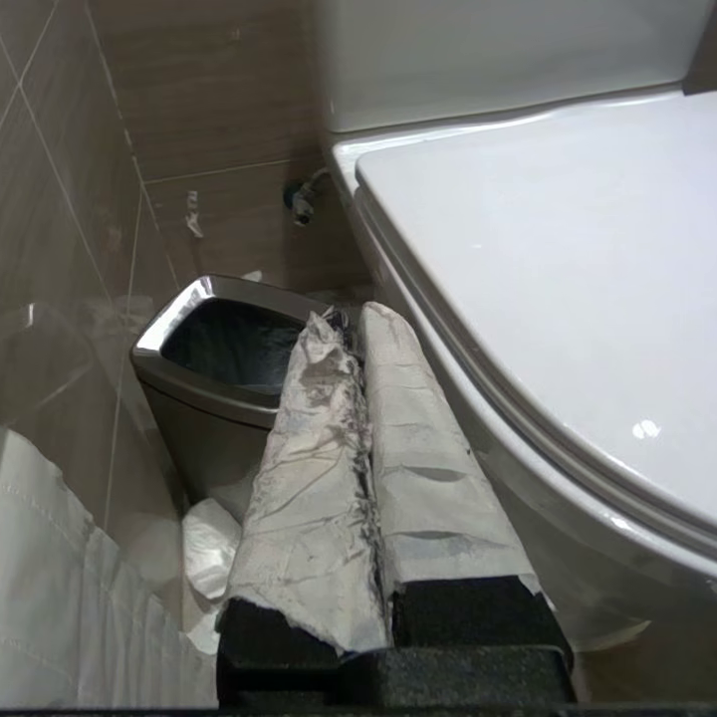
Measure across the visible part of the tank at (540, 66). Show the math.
Real span ~ 39.2 cm
Edges: (318, 66), (688, 66)
Apparent span = 688 - 318 = 370 px
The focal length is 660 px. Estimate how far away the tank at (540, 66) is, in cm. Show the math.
Distance from the camera = focal length * real span / apparent span = 660 * 39.2 / 370 = 69.9 cm
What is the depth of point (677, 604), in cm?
42.2
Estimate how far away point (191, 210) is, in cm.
110.3
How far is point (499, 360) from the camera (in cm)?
46.1
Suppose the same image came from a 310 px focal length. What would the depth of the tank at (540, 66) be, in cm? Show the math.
Distance from the camera = focal length * real span / apparent span = 310 * 39.2 / 370 = 32.8 cm
